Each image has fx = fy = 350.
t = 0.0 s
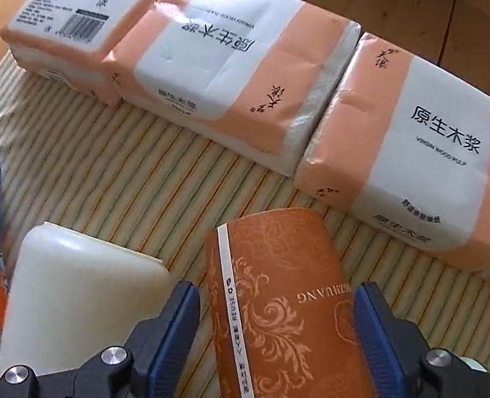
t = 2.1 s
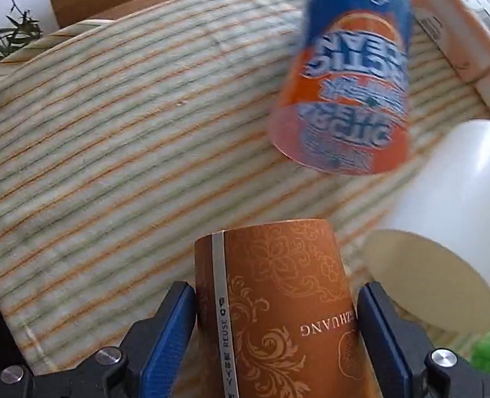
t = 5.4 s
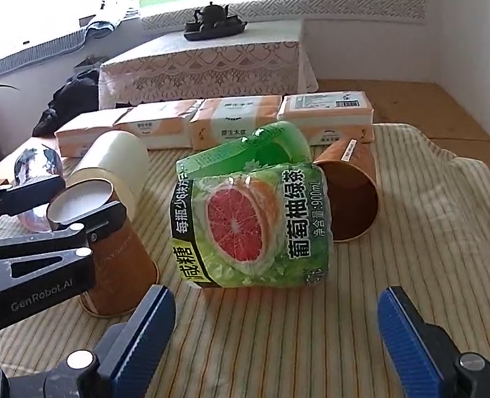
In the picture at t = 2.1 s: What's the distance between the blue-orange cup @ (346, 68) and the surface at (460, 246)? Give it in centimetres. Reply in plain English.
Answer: The segment joining the blue-orange cup @ (346, 68) and the surface at (460, 246) has a length of 8.4 centimetres.
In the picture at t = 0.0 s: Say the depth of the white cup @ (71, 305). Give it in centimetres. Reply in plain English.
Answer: The estimated depth of the white cup @ (71, 305) from the camera is 10.8 centimetres.
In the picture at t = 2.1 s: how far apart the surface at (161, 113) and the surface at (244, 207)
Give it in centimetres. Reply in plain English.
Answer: As the crow flies, the surface at (161, 113) to the surface at (244, 207) is 6.7 centimetres.
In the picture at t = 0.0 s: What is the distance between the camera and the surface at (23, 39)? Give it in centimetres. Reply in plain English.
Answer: The surface at (23, 39) has a depth from the camera of 17.4 centimetres.
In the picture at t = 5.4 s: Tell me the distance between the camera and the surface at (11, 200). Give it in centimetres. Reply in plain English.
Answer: Seen from the camera, the surface at (11, 200) lies at a depth of 20.0 centimetres.
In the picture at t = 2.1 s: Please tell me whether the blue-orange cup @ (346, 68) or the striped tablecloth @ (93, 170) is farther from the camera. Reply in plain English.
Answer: For the blue-orange cup @ (346, 68) versus the striped tablecloth @ (93, 170), the deeper object is the striped tablecloth.
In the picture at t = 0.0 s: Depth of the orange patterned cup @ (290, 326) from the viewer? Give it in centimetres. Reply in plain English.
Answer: The camera sees the orange patterned cup @ (290, 326) at a depth of 11.0 centimetres.
